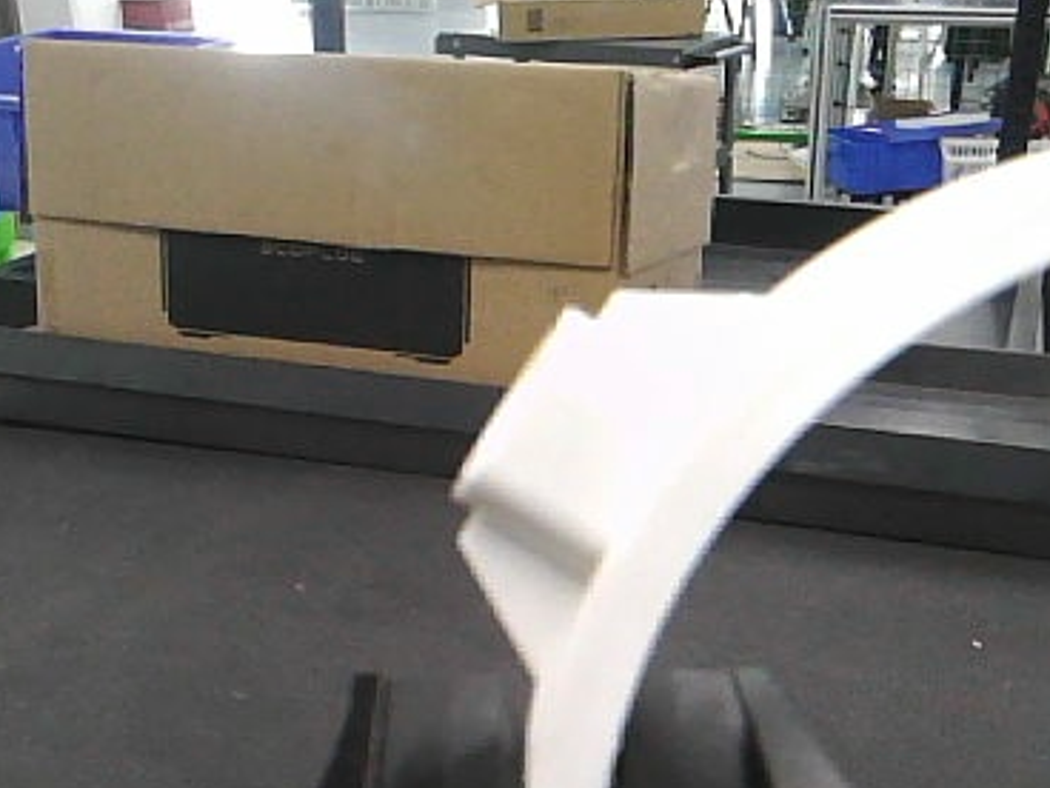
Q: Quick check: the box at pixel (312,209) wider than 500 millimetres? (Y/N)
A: N.
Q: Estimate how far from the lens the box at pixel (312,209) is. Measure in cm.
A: Close to 99.3 centimetres.
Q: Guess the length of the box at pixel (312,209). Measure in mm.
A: My estimate is 504 millimetres.
